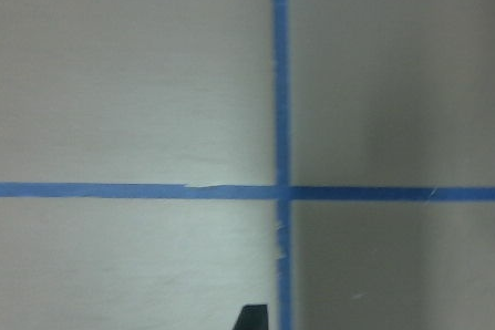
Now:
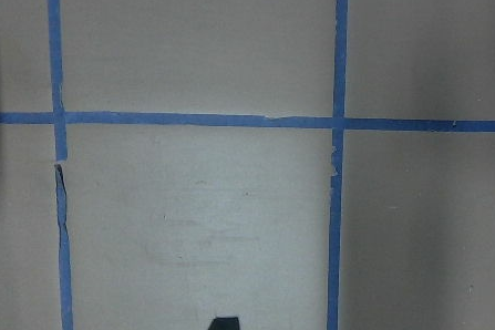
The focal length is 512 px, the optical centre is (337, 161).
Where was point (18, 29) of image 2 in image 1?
out of view
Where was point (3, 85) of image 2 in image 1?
out of view
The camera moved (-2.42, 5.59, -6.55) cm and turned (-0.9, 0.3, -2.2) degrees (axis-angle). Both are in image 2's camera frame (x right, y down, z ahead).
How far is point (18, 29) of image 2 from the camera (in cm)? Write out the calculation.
Match in image 1: out of view, so can't triangulate
Estimated depth ≈ 44.4 cm
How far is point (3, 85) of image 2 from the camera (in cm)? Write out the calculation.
Match in image 1: out of view, so can't triangulate
Estimated depth ≈ 45.1 cm
